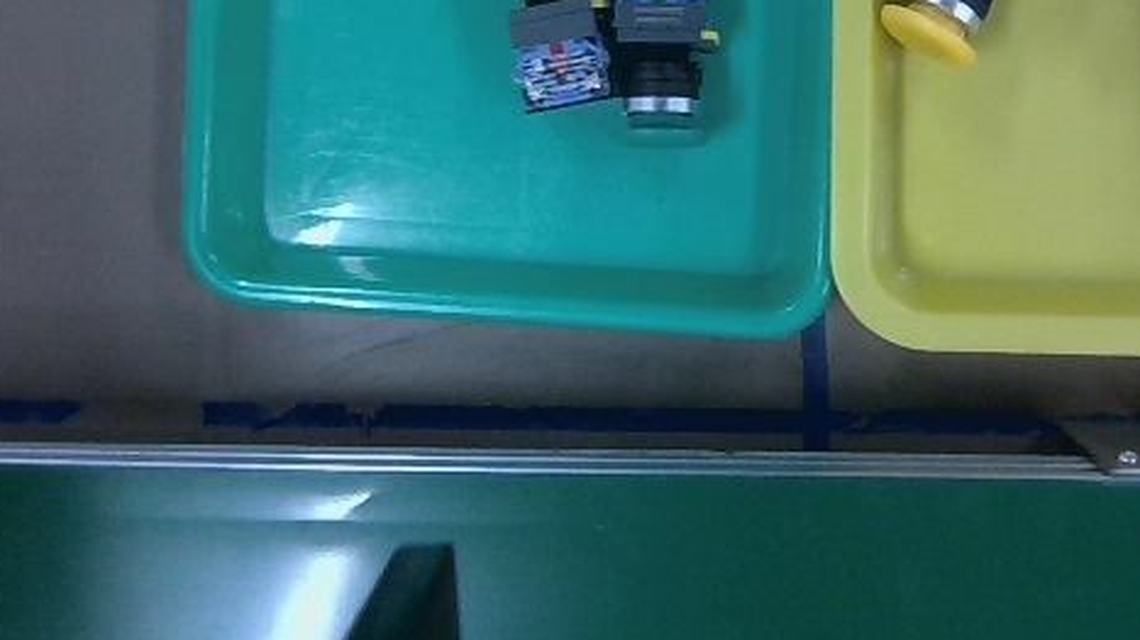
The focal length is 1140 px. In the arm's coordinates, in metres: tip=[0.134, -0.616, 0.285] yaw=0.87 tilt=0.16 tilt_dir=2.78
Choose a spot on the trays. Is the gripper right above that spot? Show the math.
Trays: at (1036, 199)
Going straight down, the gripper lands at: (785, 337)
Gap right in the picture ≈ 0.098 m
Gap up in the picture ≈ 0.048 m
Picture right, in the arm's axes = (cos(yaw), sin(yaw)) = (cos(0.87), sin(0.87)) = (0.645, 0.764)
Picture up, in the arm's axes = (-sin(yaw), cos(yaw)) = (-0.764, 0.645)
Move = gap right × picture right + gap up × picture up = 0.098 × (0.645, 0.764) + 0.048 × (-0.764, 0.645) = (0.027, 0.106) m
Target = tip + move = (0.134, -0.616) + (0.027, 0.106) = (0.161, -0.510) m
Distance to move = √(0.027² + 0.106²) = 0.109 m
Lined up (within 0.02 m)? 0.109 ≥ 0.02, so no
